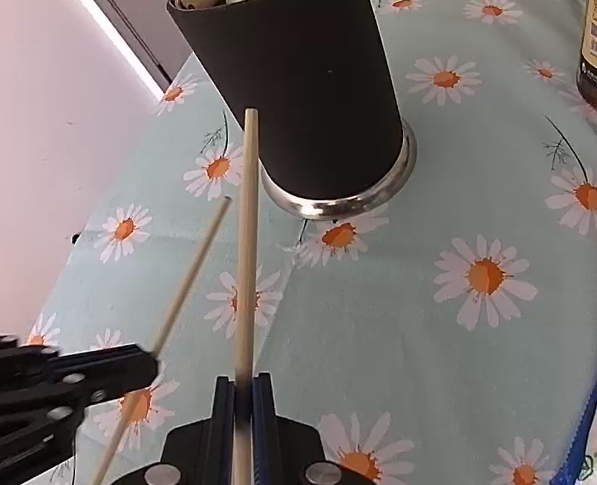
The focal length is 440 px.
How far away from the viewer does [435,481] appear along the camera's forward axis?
7.66 inches

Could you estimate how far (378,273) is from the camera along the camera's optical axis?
26.9cm

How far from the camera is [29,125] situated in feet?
4.238

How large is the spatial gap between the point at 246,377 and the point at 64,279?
12.26 inches

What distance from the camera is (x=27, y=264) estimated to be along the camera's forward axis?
1.349 m

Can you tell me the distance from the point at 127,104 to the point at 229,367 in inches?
66.88

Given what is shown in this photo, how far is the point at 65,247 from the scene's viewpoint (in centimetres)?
150.2

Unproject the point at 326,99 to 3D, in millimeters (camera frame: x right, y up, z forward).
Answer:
(17, 77, 231)

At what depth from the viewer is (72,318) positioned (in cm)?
33.2

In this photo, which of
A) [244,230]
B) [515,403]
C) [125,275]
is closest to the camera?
[244,230]

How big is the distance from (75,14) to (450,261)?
1.680 meters

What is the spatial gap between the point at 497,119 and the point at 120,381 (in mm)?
304

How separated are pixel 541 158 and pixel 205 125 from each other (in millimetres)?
295

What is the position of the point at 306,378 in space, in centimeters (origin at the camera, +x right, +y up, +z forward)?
(0.5, -7.8, 24.7)

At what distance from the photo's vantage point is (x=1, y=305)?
1.263 m

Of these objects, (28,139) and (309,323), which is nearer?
(309,323)

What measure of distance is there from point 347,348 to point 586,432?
0.483 feet

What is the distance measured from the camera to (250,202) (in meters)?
0.124

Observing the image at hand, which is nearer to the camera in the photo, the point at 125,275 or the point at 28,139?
the point at 125,275

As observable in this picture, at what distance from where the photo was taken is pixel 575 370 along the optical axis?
0.199 meters

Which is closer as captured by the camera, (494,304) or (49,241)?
(494,304)

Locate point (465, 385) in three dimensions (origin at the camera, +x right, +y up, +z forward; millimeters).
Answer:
(91, -74, 217)

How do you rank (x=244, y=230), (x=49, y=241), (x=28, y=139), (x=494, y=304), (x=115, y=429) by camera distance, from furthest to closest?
(x=49, y=241) → (x=28, y=139) → (x=115, y=429) → (x=494, y=304) → (x=244, y=230)
